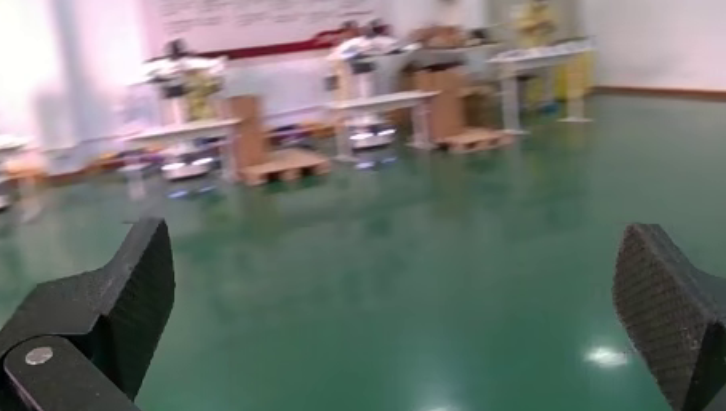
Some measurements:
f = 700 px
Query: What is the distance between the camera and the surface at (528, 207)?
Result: 190.7 inches
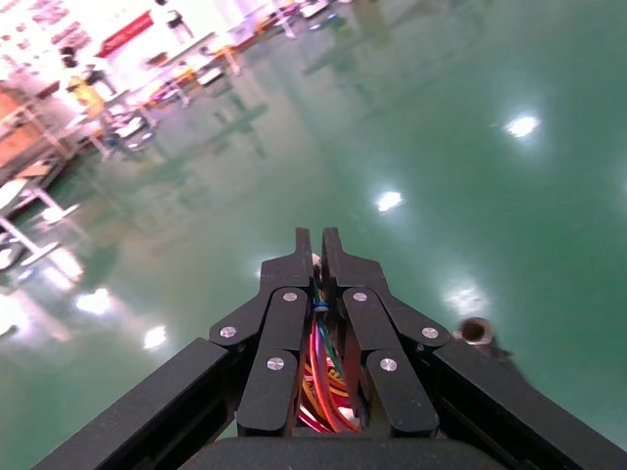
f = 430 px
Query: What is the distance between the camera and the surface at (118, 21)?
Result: 200.4 inches
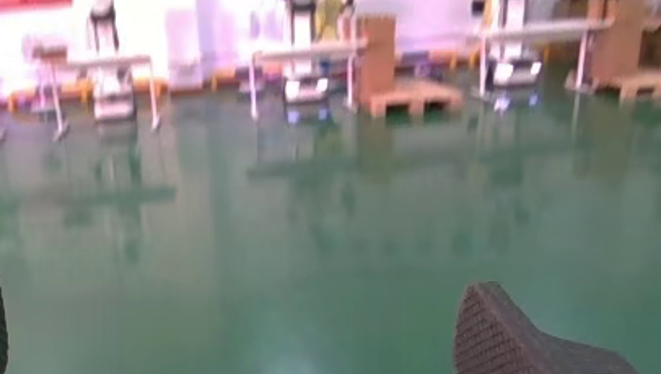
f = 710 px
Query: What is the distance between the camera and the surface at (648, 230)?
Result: 145.7 inches
